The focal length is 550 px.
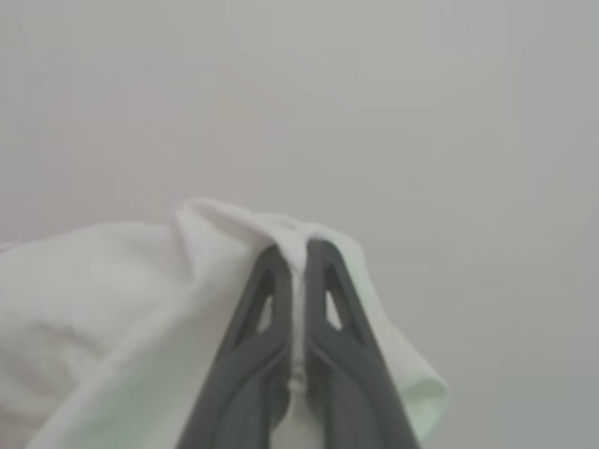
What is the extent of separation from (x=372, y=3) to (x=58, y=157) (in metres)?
0.24

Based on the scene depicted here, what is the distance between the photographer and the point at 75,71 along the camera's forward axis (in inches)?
14.32

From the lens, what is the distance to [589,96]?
355 mm

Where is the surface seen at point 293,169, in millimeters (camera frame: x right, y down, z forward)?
(-4, -37, 371)

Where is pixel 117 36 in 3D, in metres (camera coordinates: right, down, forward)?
(-0.123, -0.126, 0.358)

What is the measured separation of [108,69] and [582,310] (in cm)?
36.1

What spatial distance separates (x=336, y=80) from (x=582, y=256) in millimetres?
203

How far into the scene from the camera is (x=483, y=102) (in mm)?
357

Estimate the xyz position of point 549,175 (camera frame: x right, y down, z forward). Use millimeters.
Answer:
(165, -33, 367)

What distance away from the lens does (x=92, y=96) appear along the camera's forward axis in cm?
36.7

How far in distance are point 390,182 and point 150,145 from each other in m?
0.16

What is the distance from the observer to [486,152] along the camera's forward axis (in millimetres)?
364

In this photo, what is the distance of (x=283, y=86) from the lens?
14.10 inches

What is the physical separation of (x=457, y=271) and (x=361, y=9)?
18.6 centimetres

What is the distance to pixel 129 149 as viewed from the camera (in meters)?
0.37

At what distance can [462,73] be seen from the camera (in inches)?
13.91

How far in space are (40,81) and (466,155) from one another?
0.956 ft

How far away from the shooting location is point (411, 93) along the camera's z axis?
1.173ft
